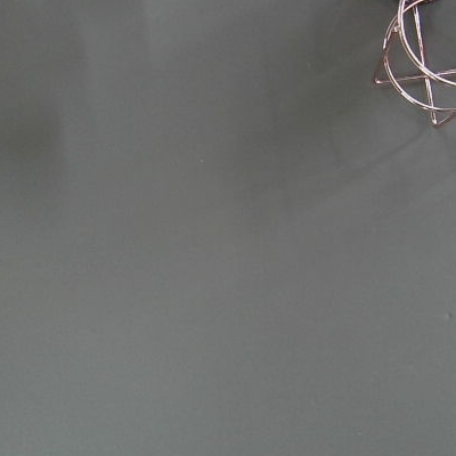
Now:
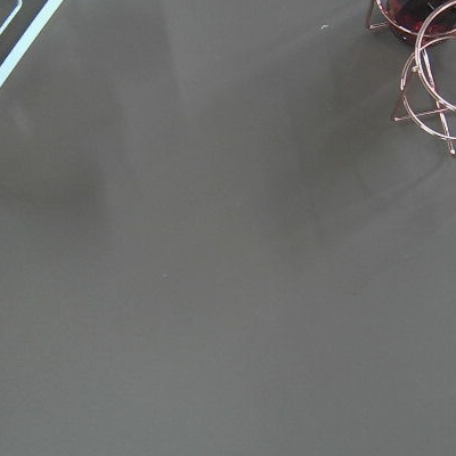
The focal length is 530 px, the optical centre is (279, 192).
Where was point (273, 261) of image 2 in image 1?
[235, 224]
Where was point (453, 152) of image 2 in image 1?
[435, 122]
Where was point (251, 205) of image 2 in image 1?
[216, 164]
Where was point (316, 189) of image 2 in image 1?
[286, 152]
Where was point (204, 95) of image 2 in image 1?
[174, 40]
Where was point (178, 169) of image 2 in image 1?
[141, 119]
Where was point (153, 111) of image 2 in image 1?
[118, 54]
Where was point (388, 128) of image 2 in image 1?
[369, 90]
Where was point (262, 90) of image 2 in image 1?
[237, 40]
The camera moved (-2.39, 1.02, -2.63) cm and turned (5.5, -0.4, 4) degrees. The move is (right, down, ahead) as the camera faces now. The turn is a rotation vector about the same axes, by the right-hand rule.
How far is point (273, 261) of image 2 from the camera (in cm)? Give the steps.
Same point in image 1: (235, 224)
Lens distortion: small
Without the rotation = (235, 224) rotated by (-5.5, 0.4, -4) degrees = (242, 278)
Disparity in x = 242 - 273 = -31 px
Pixels from centre = 242 - 279 = -37 px
Depth = (focal length × move right - pixels from centre × move ahead) / disparity = (530 × (-2.39) - (-37) × (-2.63)) / (-31) = (-1266.7 - 97.31) / (-31) = -1364.01 / (-31) = 44.0 cm
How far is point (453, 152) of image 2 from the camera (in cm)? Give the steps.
Same point in image 1: (435, 122)
Lens distortion: small
Without the rotation = (435, 122) rotated by (-5.5, 0.4, -4) degrees = (434, 162)
Disparity in x = 434 - 453 = -19 px
Pixels from centre = 434 - 279 = 155 px
Depth = (focal length × move right - pixels from centre × move ahead) / disparity = (530 × (-2.39) - 155 × (-2.63)) / (-19) = (-1266.7 - (-407.65)) / (-19) = -859.05 / (-19) = 45.2 cm
